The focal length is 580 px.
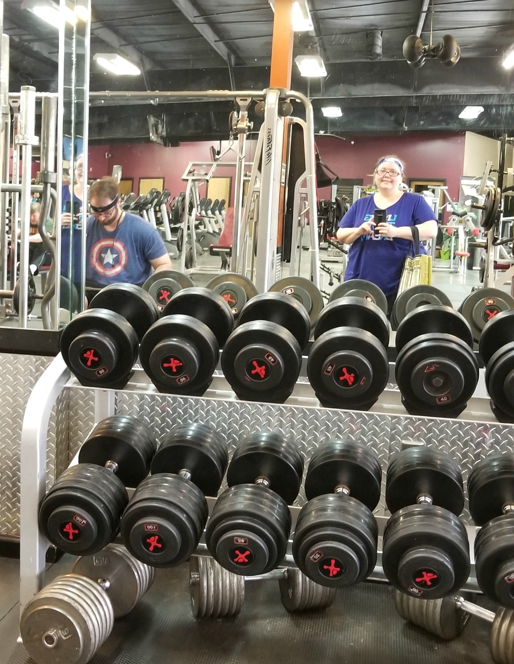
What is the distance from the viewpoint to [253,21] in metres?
3.98

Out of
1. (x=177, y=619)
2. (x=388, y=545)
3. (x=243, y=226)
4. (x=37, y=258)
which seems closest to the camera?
(x=388, y=545)

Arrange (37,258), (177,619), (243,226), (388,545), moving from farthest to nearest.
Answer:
(243,226) > (37,258) > (177,619) > (388,545)

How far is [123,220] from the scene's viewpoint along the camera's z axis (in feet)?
8.93

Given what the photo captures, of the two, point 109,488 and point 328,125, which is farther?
point 328,125

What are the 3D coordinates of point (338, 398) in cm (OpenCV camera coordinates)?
(20, 16, 143)

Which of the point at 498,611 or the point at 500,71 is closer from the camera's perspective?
the point at 498,611

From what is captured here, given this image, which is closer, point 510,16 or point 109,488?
point 109,488

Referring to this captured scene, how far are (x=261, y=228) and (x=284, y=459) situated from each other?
1597 mm

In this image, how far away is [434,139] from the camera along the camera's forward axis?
11.8 feet

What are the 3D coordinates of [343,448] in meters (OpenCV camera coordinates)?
(0.26, 0.35, 1.70)

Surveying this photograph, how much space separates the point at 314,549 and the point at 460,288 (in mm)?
2463

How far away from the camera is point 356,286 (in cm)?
232

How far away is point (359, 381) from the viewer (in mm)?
1393

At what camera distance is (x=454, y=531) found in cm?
139

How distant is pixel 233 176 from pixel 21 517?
8.51ft

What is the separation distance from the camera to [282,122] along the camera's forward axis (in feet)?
10.1

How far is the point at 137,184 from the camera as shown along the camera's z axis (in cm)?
362

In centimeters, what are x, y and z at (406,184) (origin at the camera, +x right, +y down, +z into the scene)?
(88, -87, 339)

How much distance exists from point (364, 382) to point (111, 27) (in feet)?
12.0

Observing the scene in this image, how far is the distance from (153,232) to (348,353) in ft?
5.30

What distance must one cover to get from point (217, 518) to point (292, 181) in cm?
246

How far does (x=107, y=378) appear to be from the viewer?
153 centimetres
